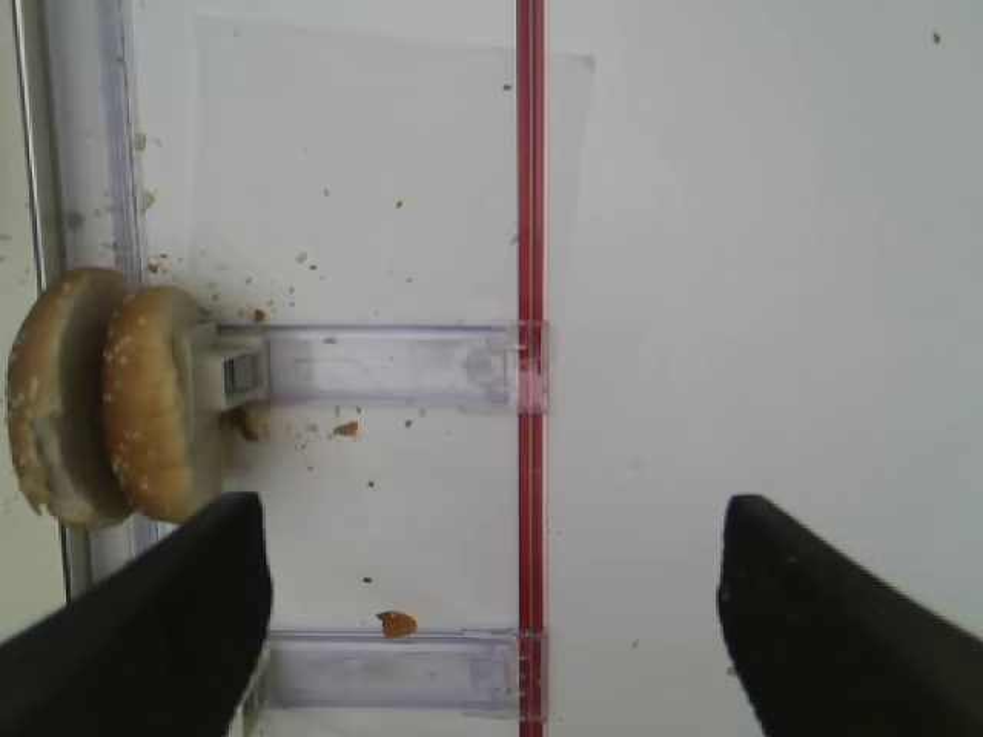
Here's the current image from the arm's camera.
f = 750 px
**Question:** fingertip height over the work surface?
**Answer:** I'd estimate 190 millimeters.

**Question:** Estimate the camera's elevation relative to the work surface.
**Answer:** It's 304 millimeters up.

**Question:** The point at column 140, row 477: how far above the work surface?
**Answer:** Its height is 77 millimeters.

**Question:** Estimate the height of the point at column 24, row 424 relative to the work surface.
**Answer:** It's 94 millimeters up.

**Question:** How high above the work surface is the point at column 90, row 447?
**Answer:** Its height is 74 millimeters.

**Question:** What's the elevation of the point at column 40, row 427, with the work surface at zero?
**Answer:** Its height is 93 millimeters.

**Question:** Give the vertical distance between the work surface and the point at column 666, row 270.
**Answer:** Its height is 0 millimeters.

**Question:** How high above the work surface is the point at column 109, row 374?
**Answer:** Its height is 77 millimeters.

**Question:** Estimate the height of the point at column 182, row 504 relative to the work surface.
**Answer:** It's 72 millimeters up.

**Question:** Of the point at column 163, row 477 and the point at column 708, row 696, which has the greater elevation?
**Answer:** The point at column 163, row 477 is higher.

